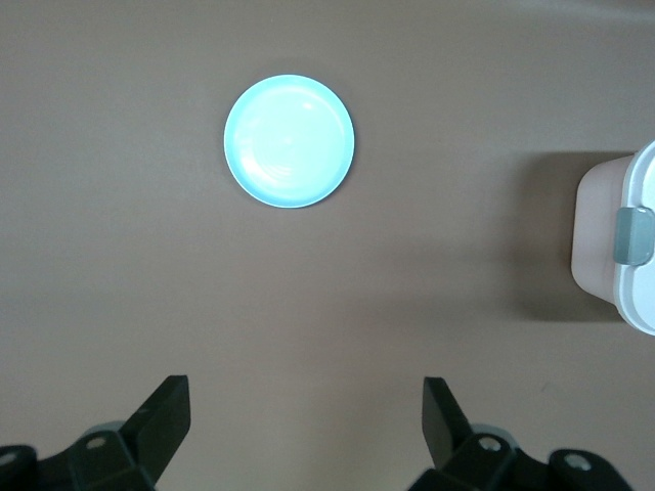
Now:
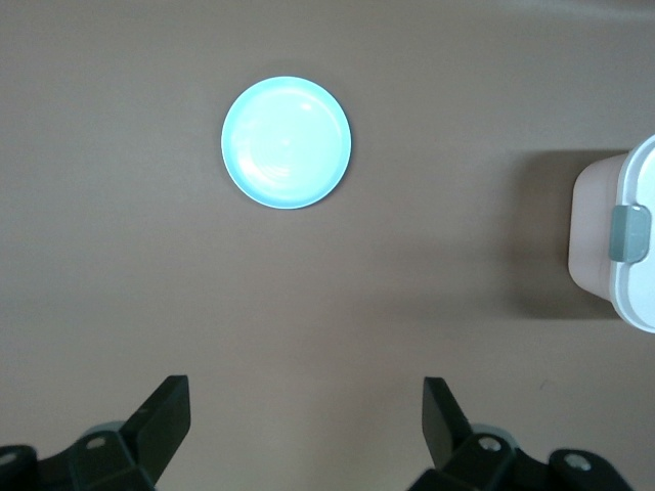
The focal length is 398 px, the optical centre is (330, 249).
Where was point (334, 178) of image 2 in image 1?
[337, 177]
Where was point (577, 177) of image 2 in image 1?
[581, 179]
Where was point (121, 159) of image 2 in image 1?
[122, 156]
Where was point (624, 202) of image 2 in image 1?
[630, 204]
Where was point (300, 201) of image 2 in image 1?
[302, 200]
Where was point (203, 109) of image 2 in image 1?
[205, 107]
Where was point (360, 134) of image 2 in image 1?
[364, 134]
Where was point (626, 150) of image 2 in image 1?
[631, 153]
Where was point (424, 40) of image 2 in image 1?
[428, 40]
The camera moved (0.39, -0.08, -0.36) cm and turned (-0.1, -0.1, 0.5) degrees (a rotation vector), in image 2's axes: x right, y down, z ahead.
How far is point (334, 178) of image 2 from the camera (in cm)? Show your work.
In image 1: (337, 177)
Lens distortion: small
Corrected for the turn = (337, 177) rotated by (0.1, 0.1, -0.5) degrees = (337, 176)
Disparity in x = 337 - 334 = 3 px, too small to triangulate
Depth by eye ≈ 57.7 cm
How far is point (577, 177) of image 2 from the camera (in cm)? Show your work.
In image 1: (581, 179)
Lens distortion: small
Corrected for the turn = (581, 179) rotated by (0.1, 0.1, -0.5) degrees = (581, 176)
Disparity in x = 581 - 577 = 4 px, too small to triangulate
Depth by eye ≈ 58.1 cm
